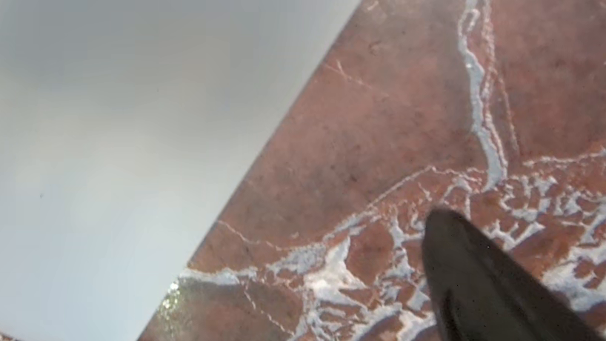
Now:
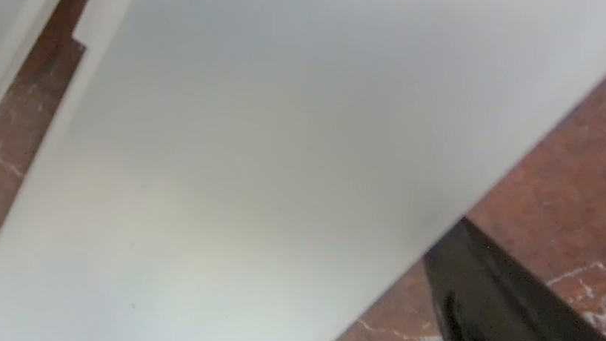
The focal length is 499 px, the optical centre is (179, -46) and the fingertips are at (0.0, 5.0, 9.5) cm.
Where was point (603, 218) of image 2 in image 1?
[430, 122]
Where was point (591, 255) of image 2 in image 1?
[425, 158]
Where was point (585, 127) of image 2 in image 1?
[406, 36]
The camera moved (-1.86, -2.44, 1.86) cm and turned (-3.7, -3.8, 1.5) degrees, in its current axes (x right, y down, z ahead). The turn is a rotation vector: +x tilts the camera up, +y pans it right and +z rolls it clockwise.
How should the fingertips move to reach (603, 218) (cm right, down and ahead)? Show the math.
Match in image 1: (430, 122)
Lens distortion: small
Without the rotation = (430, 122) rotated by (3.7, 3.8, -1.5) degrees = (472, 85)
Parallax in y = 85 − 218 = -133 px
Pixels from centre = 85 − (-46) = 131 px
Depth = (focal length × move down − pixels from centre × move ahead) / parallax = (499 × (-2.44) − 131 × 1.86) / (-133) = (-1217.56 − 243.66) / (-133) = -1461.22 / (-133) = 11.0 cm
Right of the camera ≈ 9.4 cm
Down from the camera ≈ 5.5 cm
From the fingertips = (right, down, depth) − fingertips = (9.4, 5.5, 11.0) − (0.0, 5.0, 9.5) = (9.4, 0.5, 1.5) cm
Would the fingertips close on that exact spot? no
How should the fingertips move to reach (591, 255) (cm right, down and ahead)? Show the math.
Match in image 1: (425, 158)
Lens distortion: small
Without the rotation = (425, 158) rotated by (3.7, 3.8, -1.5) degrees = (466, 121)
Parallax in y = 121 − 255 = -134 px
Pixels from centre = 121 − (-46) = 167 px
Depth = (focal length × move down − pixels from centre × move ahead) / parallax = (499 × (-2.44) − 167 × 1.86) / (-134) = (-1217.56 − 310.62) / (-134) = -1528.18 / (-134) = 11.4 cm
Right of the camera ≈ 9.5 cm
Down from the camera ≈ 6.4 cm
From the fingertips = (right, down, depth) − fingertips = (9.5, 6.4, 11.4) − (0.0, 5.0, 9.5) = (9.5, 1.4, 1.9) cm
Would the fingertips close on that exact spot? no
